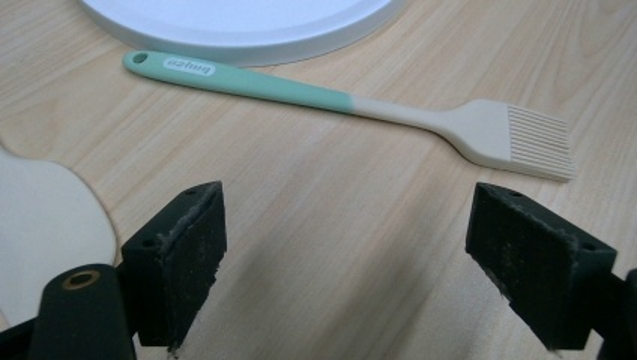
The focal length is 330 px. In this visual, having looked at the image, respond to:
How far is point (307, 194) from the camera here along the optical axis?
131 mm

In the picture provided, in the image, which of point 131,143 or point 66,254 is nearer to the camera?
point 66,254

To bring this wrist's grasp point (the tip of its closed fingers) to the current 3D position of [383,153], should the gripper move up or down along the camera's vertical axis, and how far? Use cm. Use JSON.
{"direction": "up", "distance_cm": 1.9}

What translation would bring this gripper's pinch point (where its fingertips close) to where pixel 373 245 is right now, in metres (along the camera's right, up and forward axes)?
(0.011, -0.017, 0.009)

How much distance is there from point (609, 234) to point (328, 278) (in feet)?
0.372

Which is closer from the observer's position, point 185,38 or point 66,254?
point 66,254

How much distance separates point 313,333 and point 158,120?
109 mm

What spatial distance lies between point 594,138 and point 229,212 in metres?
0.165

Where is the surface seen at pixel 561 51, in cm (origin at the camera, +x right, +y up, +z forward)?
(12.9, 6.8, 17.2)

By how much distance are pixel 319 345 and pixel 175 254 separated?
2.55 inches

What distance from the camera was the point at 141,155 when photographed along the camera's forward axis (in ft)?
0.444

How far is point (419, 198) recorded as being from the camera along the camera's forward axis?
0.132m

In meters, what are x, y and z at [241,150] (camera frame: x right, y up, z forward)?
(-0.033, 0.012, 0.138)

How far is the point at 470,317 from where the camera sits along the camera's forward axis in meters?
0.113

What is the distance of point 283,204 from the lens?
0.421ft

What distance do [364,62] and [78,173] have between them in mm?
136

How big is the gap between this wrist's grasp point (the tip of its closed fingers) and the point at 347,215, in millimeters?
15

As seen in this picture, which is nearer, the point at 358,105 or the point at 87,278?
the point at 87,278

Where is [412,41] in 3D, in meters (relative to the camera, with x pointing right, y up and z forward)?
(0.049, 0.073, 0.171)

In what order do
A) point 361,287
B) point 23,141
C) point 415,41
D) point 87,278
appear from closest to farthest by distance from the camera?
point 87,278, point 361,287, point 23,141, point 415,41

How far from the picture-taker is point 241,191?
0.130 m

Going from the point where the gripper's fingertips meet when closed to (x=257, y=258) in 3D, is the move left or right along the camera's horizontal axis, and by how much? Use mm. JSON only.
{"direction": "left", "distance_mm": 32}

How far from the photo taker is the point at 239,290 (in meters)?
0.114

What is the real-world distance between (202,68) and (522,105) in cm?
15.1

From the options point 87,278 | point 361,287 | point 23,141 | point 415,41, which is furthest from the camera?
point 415,41

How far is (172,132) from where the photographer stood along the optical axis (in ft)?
0.461

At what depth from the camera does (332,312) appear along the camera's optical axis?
0.367ft
